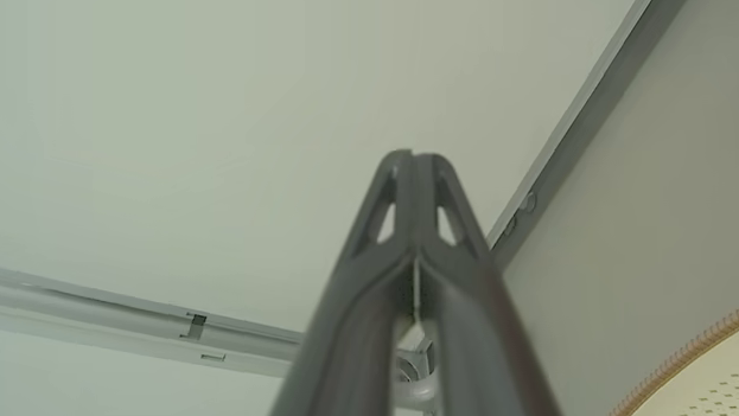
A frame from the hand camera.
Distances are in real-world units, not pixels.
What's the length of the vector from the spot at pixel (x=330, y=221) to the spot at pixel (x=285, y=178)? 108 mm
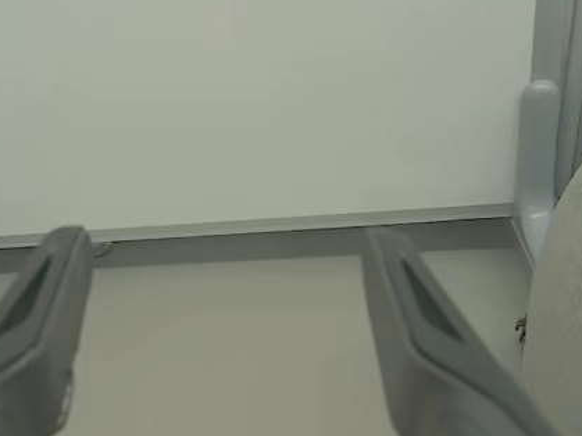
What's the length of the vector from the spot at pixel (x=442, y=15) to the spot at pixel (x=195, y=31)? 266 mm
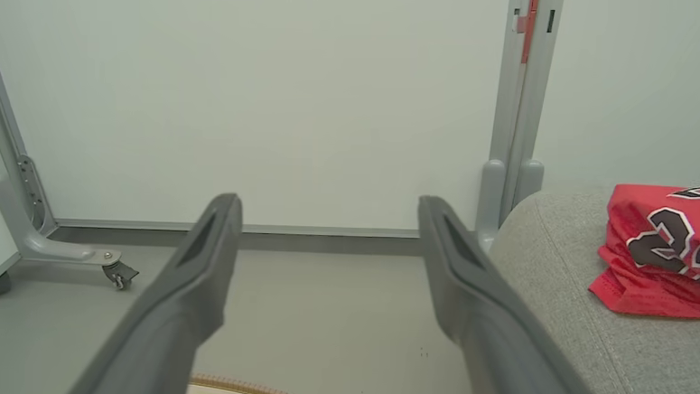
What's the length of the vector from the spot at pixel (x=403, y=259) to the spot at pixel (x=336, y=152)? 276 mm
